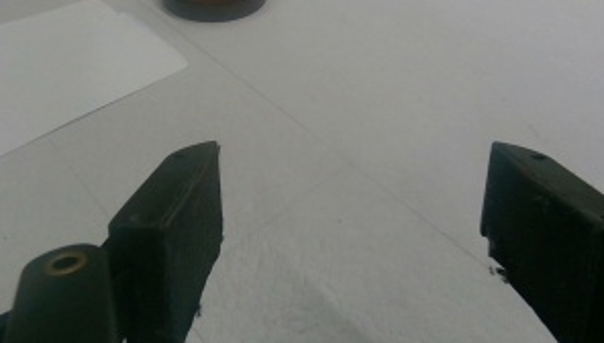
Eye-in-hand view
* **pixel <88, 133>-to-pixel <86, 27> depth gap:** 6 cm
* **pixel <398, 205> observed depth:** 18 cm
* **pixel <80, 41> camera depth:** 25 cm
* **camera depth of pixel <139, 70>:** 23 cm
